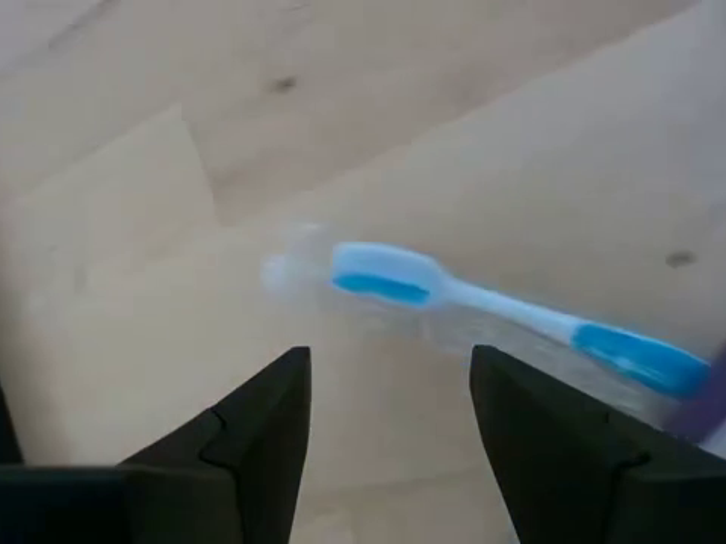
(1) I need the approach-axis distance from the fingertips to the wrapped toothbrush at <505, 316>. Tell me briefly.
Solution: About 2.3 cm along the axis.
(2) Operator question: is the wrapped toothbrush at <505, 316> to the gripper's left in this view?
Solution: no
